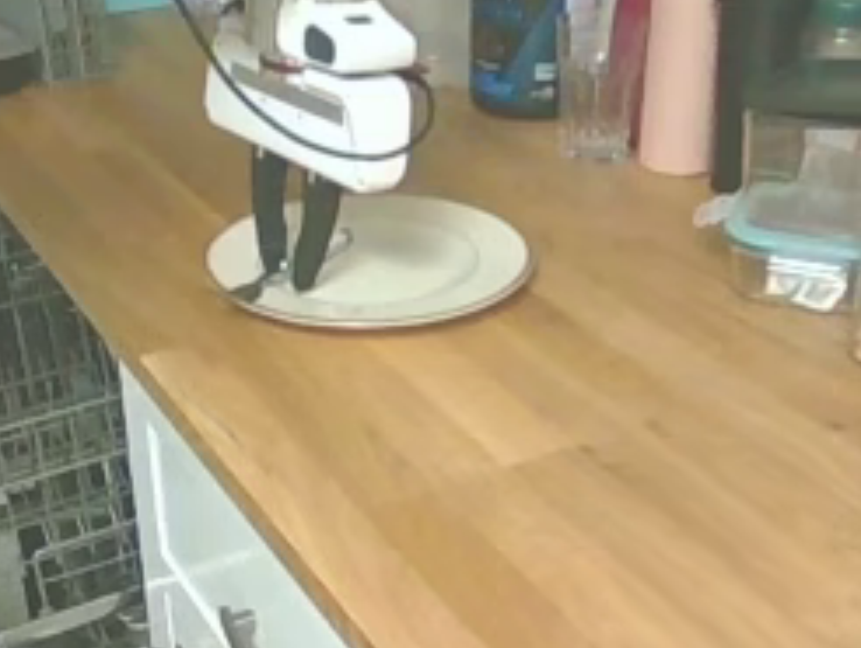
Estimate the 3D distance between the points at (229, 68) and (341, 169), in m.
0.149
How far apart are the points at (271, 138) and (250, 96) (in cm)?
3.8
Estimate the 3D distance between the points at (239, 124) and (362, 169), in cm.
14.7
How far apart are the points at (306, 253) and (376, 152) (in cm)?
11.6
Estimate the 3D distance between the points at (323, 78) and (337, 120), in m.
0.031
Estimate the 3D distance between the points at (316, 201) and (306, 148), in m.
0.039
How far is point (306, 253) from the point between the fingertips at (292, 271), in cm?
4.3
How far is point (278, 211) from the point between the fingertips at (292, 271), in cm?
4.6
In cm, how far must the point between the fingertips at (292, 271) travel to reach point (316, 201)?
8.1
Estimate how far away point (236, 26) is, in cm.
102.7
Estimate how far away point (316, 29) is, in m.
0.908
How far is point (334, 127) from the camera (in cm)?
93.9
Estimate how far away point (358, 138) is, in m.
0.915
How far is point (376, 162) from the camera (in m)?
0.926
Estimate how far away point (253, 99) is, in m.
1.006
